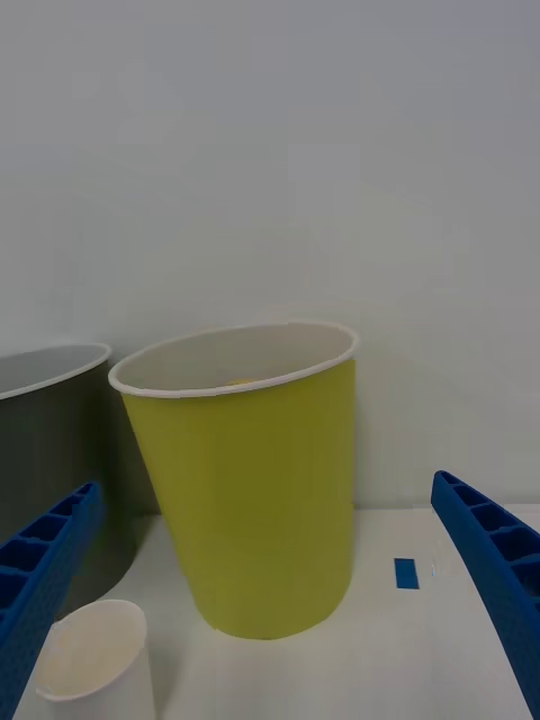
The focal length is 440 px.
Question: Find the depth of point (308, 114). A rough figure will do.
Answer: 410 mm

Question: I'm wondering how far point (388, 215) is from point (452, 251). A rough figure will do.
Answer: 71 mm

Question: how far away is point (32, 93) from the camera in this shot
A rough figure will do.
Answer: 443 mm

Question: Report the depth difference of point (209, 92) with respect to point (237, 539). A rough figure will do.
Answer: 91 mm

